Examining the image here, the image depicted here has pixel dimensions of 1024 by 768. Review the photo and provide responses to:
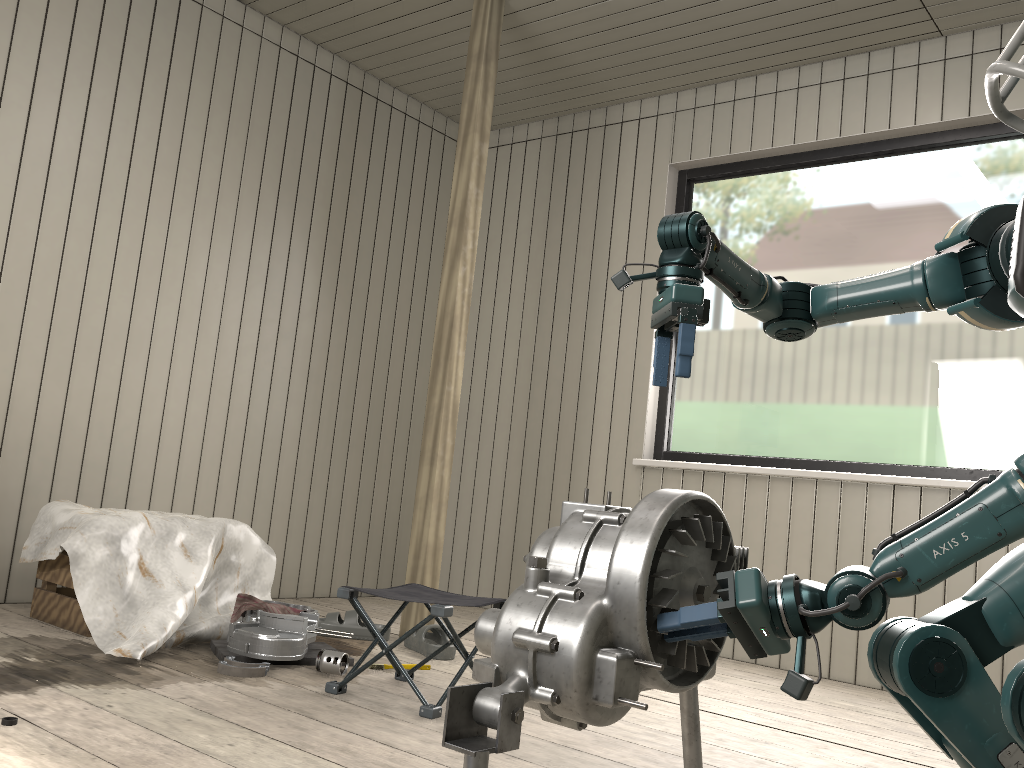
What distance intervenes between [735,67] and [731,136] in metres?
0.291

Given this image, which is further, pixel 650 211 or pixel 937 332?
pixel 937 332

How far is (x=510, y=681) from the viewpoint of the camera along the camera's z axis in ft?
3.587

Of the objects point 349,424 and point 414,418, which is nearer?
point 349,424

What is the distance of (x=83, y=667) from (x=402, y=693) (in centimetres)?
82.4

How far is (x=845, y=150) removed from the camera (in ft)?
12.989

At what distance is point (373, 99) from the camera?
4613 mm

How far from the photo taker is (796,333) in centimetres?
155.9

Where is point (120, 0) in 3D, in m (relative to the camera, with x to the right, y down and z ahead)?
(-1.486, -1.456, 3.605)

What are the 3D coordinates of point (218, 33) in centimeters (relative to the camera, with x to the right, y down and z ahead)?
(-121.7, -145.3, 393.7)

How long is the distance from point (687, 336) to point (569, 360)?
10.705 ft

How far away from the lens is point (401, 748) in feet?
6.606

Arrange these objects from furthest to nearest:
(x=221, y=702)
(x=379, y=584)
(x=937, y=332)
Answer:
(x=937, y=332), (x=379, y=584), (x=221, y=702)

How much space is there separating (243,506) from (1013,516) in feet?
11.641

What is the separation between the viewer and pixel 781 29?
377.5 cm

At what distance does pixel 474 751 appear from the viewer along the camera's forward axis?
1.016m

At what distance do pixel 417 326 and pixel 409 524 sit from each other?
1009 mm

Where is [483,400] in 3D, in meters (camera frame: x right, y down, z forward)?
(-0.146, 0.085, 4.871)

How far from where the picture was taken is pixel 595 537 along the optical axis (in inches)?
46.42

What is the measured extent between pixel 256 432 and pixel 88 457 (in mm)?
746

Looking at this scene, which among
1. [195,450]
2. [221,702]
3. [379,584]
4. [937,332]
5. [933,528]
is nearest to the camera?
[933,528]

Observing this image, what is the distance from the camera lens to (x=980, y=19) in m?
3.550

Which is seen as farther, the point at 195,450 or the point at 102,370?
the point at 195,450
